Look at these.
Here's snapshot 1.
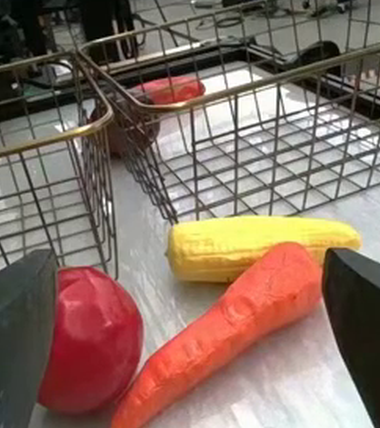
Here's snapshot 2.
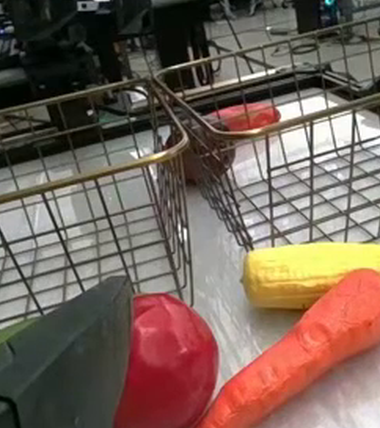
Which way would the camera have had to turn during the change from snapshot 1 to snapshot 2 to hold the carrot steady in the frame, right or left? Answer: right
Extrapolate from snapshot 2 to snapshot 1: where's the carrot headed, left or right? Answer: left
